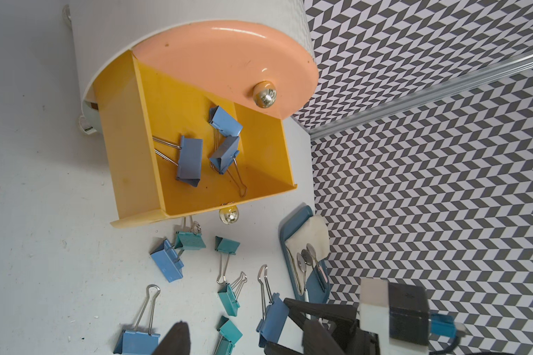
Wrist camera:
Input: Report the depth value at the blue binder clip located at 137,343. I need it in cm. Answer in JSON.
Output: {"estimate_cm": 29.7}
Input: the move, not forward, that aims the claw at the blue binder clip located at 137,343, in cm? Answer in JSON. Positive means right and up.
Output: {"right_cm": -12.4, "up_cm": -20.5}
